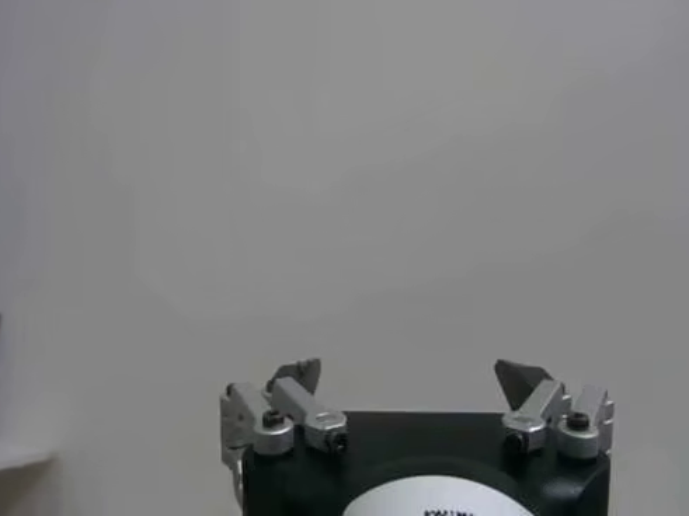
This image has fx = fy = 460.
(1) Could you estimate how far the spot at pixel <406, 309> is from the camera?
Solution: The depth of the spot at pixel <406, 309> is 598mm.
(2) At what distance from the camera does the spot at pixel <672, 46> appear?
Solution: The z-distance from the camera to the spot at pixel <672, 46> is 509mm.
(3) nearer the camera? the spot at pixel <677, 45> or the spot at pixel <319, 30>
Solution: For the spot at pixel <677, 45> versus the spot at pixel <319, 30>, closer to the camera is the spot at pixel <677, 45>.
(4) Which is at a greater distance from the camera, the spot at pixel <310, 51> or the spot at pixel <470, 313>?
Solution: Checking the spot at pixel <310, 51> against the spot at pixel <470, 313>, the farther from the camera turns out to be the spot at pixel <310, 51>.
